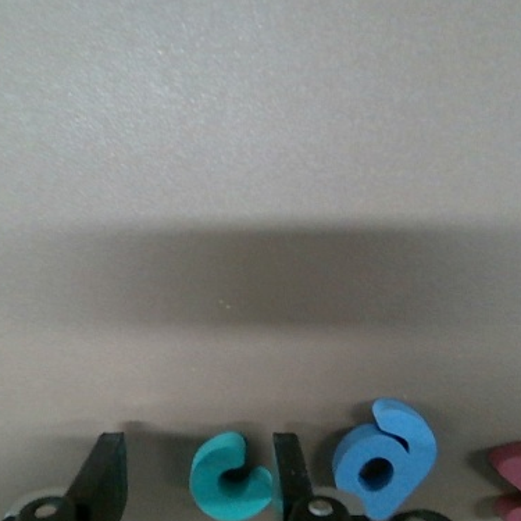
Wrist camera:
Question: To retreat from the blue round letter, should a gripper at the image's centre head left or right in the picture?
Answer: left

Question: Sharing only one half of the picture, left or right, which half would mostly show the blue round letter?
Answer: right

